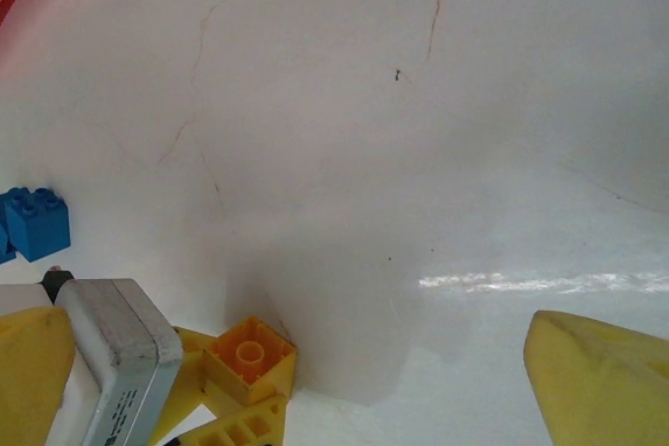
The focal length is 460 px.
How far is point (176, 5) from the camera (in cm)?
20.5
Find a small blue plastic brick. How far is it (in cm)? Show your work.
Position in the image: (36, 214)
Endpoints: (35, 191), (40, 259)
Span in pixels = sqrt((40 - 35)^2 + (259 - 191)^2) = 68 px
True span ≈ 5.1 cm
Distance from the camera = focal length * true span / span in pixels = 460 * 5.1 / 68 = 34.5 cm
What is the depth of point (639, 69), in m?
0.108
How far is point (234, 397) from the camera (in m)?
0.198
